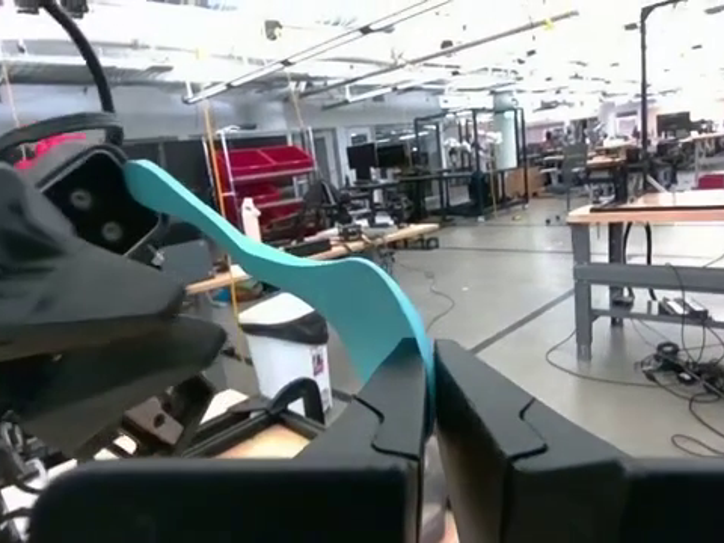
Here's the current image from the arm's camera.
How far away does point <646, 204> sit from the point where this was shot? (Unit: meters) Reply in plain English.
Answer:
Close to 2.2 m.
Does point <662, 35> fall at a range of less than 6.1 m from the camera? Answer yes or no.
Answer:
Yes.
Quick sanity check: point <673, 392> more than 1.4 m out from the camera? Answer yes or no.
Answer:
Yes.
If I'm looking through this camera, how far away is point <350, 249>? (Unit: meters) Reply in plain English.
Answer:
It's 2.8 m away.
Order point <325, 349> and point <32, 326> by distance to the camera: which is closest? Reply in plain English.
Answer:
Point <32, 326> is nearer the lens.
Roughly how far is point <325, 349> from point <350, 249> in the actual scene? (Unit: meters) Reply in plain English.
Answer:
I'd say 0.6 m.
